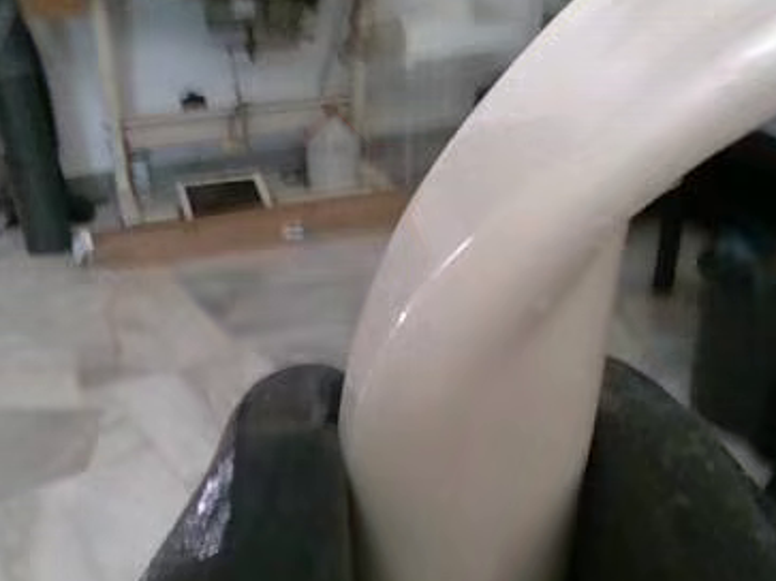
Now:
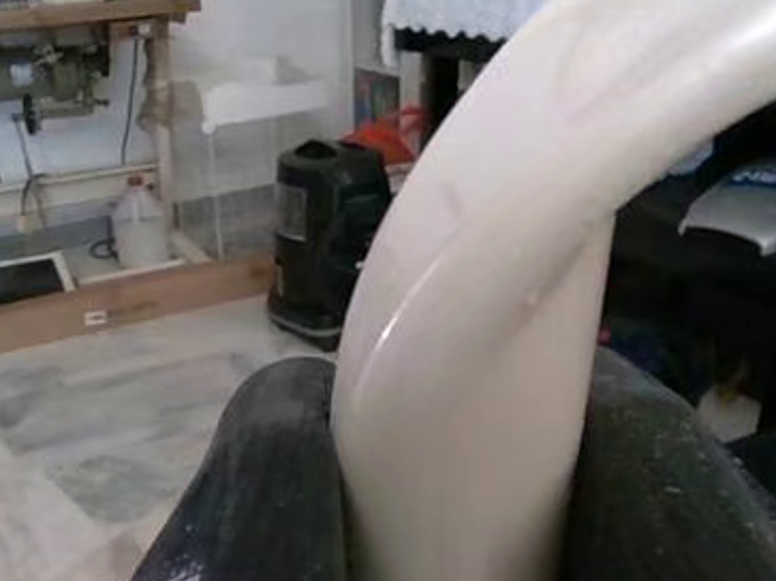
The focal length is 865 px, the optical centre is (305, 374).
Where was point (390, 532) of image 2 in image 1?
on the gripper
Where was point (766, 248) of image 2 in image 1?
out of view
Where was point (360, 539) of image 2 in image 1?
on the gripper
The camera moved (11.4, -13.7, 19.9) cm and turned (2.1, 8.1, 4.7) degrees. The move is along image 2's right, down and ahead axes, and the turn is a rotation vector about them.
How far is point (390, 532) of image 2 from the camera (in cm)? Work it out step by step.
In image 1: it moves with the camera, so can't triangulate
Depth by eye ≈ 7.5 cm
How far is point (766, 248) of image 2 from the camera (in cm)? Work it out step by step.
In image 1: out of view, so can't triangulate
Depth by eye ≈ 114.4 cm
